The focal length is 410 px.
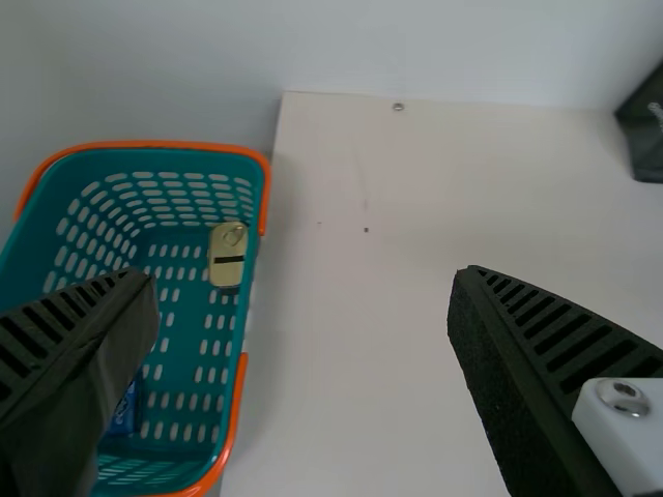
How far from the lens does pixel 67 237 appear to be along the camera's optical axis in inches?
19.08

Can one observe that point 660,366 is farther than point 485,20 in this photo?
No

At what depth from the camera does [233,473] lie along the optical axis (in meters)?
0.381

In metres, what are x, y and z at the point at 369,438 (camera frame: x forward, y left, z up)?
(0.395, -0.037, -0.193)

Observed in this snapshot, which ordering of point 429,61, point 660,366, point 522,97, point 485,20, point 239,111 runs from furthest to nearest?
point 239,111
point 522,97
point 429,61
point 485,20
point 660,366

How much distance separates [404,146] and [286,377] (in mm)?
336

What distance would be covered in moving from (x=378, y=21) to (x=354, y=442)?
47.5 centimetres

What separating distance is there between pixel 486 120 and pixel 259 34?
1.090 feet

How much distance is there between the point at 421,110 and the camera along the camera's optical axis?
0.583 m

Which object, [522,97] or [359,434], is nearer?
[359,434]

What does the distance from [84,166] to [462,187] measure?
1.556ft

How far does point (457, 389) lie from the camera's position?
0.416 m

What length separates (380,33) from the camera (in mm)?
502

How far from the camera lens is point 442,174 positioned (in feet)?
1.751

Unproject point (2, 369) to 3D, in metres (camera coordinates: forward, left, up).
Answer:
(0.073, 0.060, -0.023)

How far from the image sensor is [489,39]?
50.1 centimetres

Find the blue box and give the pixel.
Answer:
(125, 410)

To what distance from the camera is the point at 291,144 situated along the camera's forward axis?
0.553 meters
